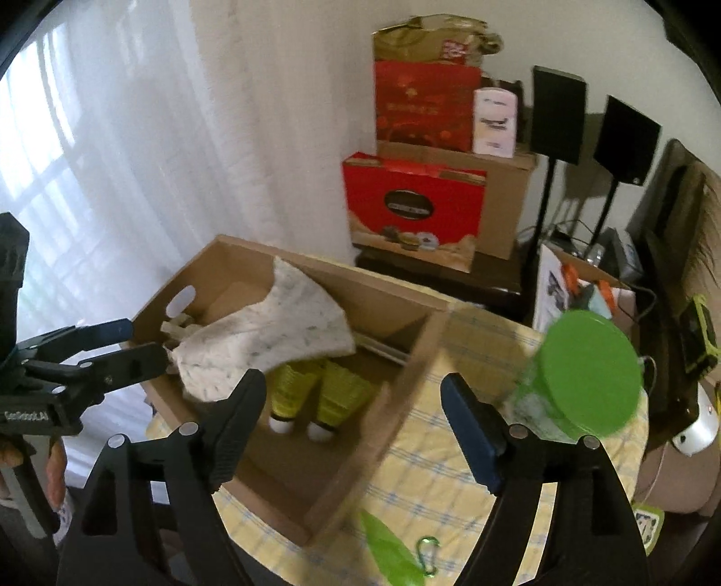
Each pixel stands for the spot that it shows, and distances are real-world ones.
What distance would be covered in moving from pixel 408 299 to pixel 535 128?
0.584 m

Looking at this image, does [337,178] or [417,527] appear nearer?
[417,527]

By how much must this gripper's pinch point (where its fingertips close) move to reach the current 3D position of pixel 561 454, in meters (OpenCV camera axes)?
(0.061, 0.010, -0.073)

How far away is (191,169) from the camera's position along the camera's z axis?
1.028ft

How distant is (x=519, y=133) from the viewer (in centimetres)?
55.8

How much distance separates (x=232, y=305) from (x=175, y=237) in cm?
15.6

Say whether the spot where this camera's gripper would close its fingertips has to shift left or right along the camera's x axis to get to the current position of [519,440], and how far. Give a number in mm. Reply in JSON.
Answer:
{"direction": "right", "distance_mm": 48}

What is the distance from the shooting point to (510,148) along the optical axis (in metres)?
0.479

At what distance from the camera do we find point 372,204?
619mm

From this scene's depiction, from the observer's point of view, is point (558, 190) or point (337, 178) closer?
point (337, 178)

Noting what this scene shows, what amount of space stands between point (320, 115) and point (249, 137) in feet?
0.504

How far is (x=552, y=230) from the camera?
2.575ft

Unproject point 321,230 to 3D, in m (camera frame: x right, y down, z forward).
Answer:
(-0.064, -0.136, 0.537)

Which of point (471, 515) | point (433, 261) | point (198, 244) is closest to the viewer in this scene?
point (471, 515)

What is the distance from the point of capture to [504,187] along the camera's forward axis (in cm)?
51.2

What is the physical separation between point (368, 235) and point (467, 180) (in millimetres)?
295

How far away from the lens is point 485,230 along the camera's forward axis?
2.026ft

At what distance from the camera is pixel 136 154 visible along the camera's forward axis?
259 mm

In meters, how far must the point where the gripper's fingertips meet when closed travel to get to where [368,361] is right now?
0.190

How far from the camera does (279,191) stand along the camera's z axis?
39.3 cm

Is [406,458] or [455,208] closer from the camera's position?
[406,458]

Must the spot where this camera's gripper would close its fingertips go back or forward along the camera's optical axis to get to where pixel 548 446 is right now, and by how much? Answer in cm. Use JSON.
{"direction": "back", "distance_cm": 6.9}

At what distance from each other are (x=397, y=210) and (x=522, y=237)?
2.119 feet

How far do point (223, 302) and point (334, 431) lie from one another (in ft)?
0.939

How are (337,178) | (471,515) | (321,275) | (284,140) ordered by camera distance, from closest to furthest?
1. (471,515)
2. (321,275)
3. (284,140)
4. (337,178)

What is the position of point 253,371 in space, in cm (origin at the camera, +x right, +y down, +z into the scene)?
(-4.2, 3.0, 10.6)

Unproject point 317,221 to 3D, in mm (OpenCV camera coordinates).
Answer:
(-70, -150, 519)
